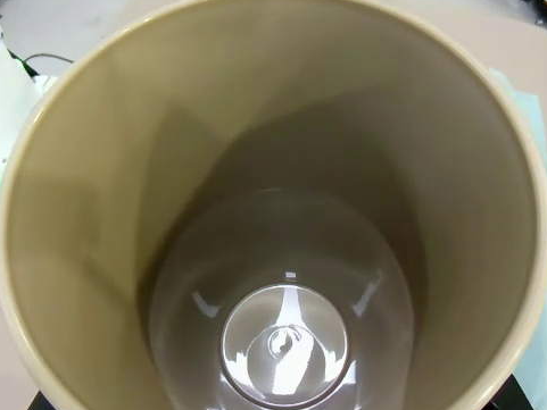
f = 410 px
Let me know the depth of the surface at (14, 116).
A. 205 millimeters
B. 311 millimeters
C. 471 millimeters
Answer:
C
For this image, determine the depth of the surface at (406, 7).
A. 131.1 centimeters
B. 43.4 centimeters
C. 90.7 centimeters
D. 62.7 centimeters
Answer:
B
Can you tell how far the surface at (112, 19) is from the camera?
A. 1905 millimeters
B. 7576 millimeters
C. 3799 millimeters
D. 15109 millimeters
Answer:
A
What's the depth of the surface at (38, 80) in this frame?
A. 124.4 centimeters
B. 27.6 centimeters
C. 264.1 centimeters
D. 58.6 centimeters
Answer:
D
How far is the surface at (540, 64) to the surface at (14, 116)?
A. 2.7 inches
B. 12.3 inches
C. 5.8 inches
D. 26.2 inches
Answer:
D
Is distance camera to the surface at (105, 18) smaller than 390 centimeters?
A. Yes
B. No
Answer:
A
